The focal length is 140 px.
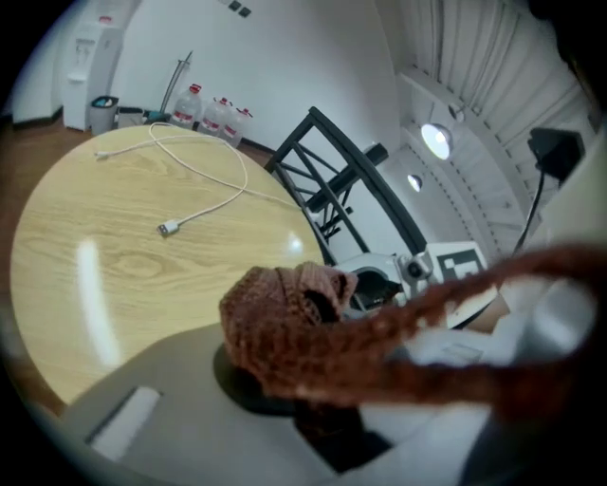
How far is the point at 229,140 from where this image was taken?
131.5 cm

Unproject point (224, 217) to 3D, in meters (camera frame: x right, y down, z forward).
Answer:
(-0.135, -0.034, 0.221)

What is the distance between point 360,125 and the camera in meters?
2.201

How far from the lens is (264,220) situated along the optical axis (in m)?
0.288

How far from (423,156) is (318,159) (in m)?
4.193

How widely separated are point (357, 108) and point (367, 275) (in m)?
2.844

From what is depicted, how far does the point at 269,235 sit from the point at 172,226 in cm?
16.7

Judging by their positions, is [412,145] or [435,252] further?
[412,145]

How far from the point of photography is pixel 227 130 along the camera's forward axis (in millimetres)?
1201

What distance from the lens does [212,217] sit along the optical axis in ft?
0.673

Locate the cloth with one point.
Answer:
(285, 314)

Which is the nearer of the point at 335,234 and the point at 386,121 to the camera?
the point at 386,121

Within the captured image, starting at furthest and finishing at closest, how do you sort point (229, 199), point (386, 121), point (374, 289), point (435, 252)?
point (386, 121), point (229, 199), point (374, 289), point (435, 252)

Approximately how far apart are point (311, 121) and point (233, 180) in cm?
59.7

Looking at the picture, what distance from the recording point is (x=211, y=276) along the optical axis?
0.536 feet

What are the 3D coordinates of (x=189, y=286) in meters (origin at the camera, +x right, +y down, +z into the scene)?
(-0.136, 0.057, 0.138)

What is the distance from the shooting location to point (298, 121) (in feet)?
5.543

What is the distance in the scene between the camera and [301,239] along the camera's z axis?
346mm
